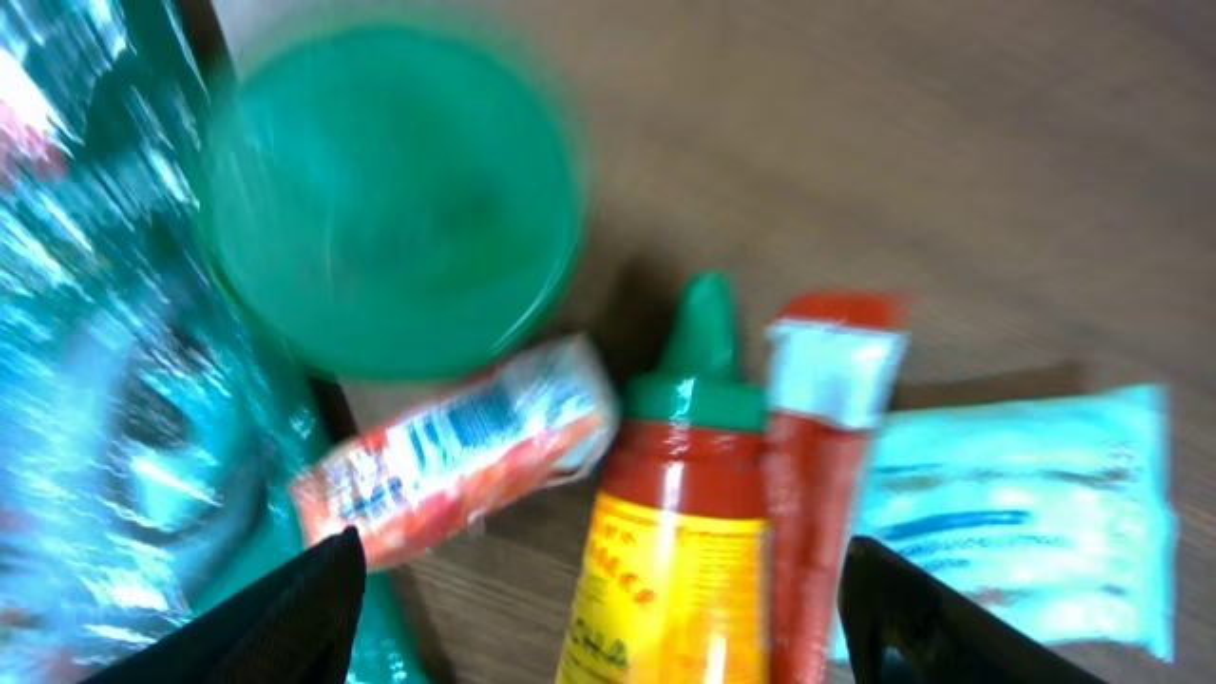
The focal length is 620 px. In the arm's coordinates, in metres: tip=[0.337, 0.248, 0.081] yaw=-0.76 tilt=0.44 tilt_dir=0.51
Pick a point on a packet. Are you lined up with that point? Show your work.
Packet: at (508, 437)
Spot straight below the gripper: (574, 489)
Gap right in the picture ≈ -0.015 m
Gap up in the picture ≈ 0.013 m
Picture right, in the arm's axes = (cos(yaw), sin(yaw)) = (cos(-0.76), sin(-0.76)) = (0.725, -0.689)
Picture up, in the arm's axes = (-sin(yaw), cos(yaw)) = (0.689, 0.725)
Move = gap right · picture right + gap up · picture up = -0.015 · (0.725, -0.689) + 0.013 · (0.689, 0.725) = (-0.002, 0.020) m
Goal = tip + move = (0.337, 0.248) + (-0.002, 0.020) = (0.335, 0.268) m
Length of the move = √((-0.002)² + 0.020²) = 0.02010 m
Lined up (within 0.02 m)? 0.02010 ≥ 0.02, so no
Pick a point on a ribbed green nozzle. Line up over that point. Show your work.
Ribbed green nozzle: at (694, 392)
Spot straight below the gripper: (574, 489)
Gap right in the picture ≈ 0.031 m
Gap up in the picture ≈ 0.021 m
Picture right, in the arm's axes = (cos(yaw), sin(yaw)) = (cos(-0.76), sin(-0.76)) = (0.725, -0.689)
Picture up, in the arm's axes = (-sin(yaw), cos(yaw)) = (0.689, 0.725)
Move = gap right · picture right + gap up · picture up = 0.031 · (0.725, -0.689) + 0.021 · (0.689, 0.725) = (0.037, -0.006) m
Goal = tip + move = (0.337, 0.248) + (0.037, -0.006) = (0.374, 0.242) m
Length of the move = √(0.037² + (-0.006)²) = 0.037 m
Lined up before the move (within 0.02 m)? 0.037 ≥ 0.02, so no
